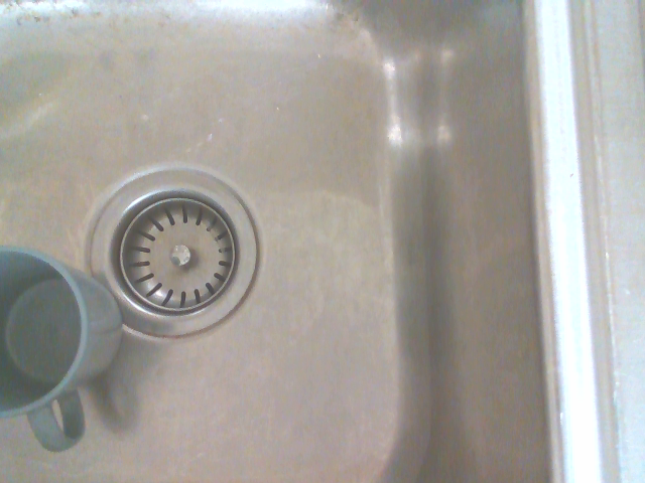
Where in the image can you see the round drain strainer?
(177,254)

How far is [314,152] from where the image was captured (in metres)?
0.406

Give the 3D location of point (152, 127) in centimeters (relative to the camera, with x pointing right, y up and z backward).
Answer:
(-11.2, 7.2, -40.4)

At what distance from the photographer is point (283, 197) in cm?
40.2

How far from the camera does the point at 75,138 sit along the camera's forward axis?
1.322 feet

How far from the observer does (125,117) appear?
40.4cm

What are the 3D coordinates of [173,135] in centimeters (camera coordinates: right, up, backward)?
(-9.9, 6.6, -40.4)

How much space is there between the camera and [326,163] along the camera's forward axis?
1.329 feet

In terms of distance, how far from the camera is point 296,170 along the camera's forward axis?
0.404 m

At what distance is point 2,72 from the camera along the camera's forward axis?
40.6cm

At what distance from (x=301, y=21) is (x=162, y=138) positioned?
0.121 meters

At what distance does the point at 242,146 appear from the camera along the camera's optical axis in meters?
0.404

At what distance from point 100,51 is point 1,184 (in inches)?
4.25
